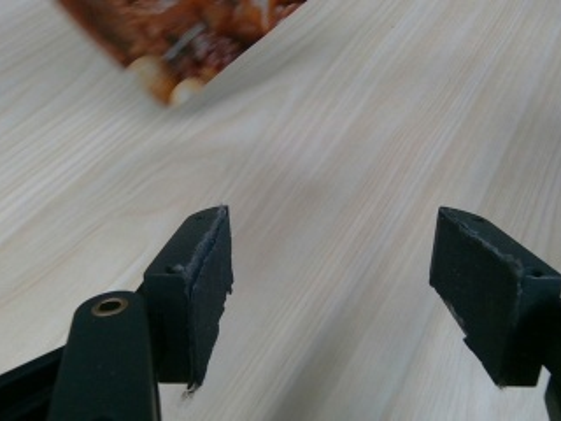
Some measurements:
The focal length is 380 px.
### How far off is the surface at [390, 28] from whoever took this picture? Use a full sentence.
The estimated depth of the surface at [390, 28] from the camera is 26.5 cm.

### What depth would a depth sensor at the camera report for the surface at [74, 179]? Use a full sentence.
The surface at [74, 179] lies at roughly 20.5 cm from the camera.

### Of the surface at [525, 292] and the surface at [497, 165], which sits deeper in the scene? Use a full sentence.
Measured from the camera, the farther of the surface at [525, 292] and the surface at [497, 165] is the surface at [497, 165].

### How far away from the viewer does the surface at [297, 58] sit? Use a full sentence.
The picture puts the surface at [297, 58] at a depth of 25.1 cm.

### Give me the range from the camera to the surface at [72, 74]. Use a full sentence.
The depth of the surface at [72, 74] is 25.3 cm.

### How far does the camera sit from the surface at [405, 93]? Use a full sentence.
The surface at [405, 93] appears at a camera distance of 22.8 cm.

